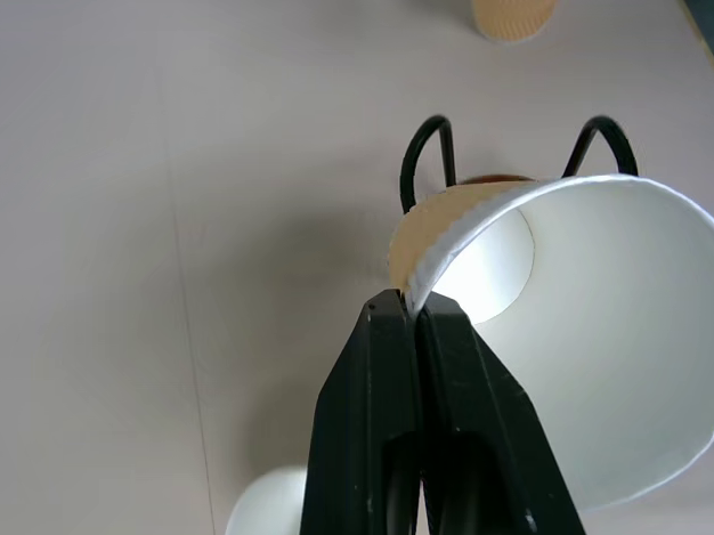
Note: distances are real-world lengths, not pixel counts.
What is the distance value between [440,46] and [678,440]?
12.32 inches

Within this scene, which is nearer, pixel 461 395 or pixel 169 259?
pixel 461 395

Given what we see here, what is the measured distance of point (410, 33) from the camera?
0.338 metres

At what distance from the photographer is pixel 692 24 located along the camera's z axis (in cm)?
30.2

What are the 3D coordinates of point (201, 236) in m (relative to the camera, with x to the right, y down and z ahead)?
(-0.121, -0.024, 0.349)

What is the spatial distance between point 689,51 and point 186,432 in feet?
1.430

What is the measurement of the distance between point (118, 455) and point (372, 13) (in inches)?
15.38

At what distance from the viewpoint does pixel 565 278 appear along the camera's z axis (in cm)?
15.0

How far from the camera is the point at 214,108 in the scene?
0.367m

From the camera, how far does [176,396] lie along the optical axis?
1.088 ft

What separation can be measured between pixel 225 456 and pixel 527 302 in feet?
0.811

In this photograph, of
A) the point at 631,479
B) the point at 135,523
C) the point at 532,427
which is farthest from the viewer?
the point at 135,523

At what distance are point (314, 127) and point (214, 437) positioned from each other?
0.239 metres

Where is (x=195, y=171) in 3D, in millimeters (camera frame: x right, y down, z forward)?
(-130, -77, 361)

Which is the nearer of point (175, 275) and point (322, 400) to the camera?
point (322, 400)

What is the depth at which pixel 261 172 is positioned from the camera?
0.346 m

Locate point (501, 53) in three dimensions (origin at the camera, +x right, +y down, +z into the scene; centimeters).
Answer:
(10.4, -15.4, 32.2)

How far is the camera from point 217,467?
12.41 inches

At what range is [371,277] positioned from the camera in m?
0.309

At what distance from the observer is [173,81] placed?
0.383m

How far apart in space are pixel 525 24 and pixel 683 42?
0.108 meters

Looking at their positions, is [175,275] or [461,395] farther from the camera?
[175,275]

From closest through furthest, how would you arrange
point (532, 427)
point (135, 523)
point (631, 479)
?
point (532, 427) → point (631, 479) → point (135, 523)
